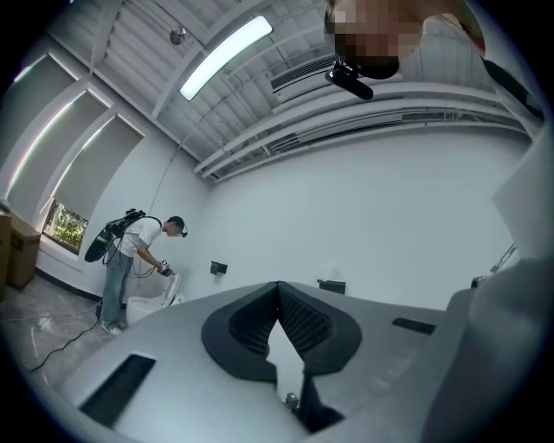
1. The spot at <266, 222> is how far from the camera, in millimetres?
1317 mm
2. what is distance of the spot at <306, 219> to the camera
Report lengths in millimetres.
1092 mm
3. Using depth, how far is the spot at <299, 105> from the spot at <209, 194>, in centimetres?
215.6 cm
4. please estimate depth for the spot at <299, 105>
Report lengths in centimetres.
104.8 cm
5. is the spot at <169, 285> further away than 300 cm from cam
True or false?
False
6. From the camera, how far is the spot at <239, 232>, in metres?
1.467 m
